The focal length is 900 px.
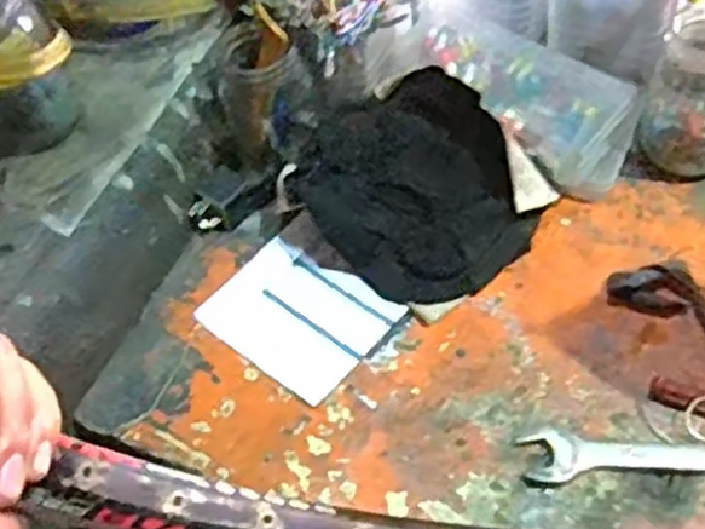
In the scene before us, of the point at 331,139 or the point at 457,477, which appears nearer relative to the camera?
the point at 457,477

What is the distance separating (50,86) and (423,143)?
0.791ft

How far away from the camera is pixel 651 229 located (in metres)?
0.580

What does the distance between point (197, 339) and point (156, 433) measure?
0.219 feet

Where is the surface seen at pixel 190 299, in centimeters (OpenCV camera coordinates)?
(-10.6, 2.3, 59.5)

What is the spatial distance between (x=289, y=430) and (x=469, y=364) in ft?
0.375

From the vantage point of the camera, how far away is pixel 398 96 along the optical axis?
24.40 inches

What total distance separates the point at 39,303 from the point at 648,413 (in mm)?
356

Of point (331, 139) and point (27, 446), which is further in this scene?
point (331, 139)

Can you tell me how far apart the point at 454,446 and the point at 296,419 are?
0.094 m

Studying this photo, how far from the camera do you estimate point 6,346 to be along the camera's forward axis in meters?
0.308

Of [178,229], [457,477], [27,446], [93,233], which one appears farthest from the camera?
[178,229]

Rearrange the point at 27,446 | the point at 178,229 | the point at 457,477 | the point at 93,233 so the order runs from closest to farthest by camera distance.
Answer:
the point at 27,446 < the point at 457,477 < the point at 93,233 < the point at 178,229

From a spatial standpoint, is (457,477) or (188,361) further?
(188,361)

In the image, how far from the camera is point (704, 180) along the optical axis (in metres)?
0.597

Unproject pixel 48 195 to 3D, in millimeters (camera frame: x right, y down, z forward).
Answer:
(-187, -43, 561)

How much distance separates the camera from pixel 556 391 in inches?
20.64

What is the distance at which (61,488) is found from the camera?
1.073 ft

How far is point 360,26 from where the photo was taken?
1.876 ft

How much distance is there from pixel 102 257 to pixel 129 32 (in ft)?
0.565

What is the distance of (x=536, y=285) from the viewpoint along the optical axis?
57.0 centimetres

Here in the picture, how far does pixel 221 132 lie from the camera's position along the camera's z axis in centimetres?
62.5

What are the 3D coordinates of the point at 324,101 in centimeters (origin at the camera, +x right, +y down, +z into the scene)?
(-1.9, -11.0, 61.0)
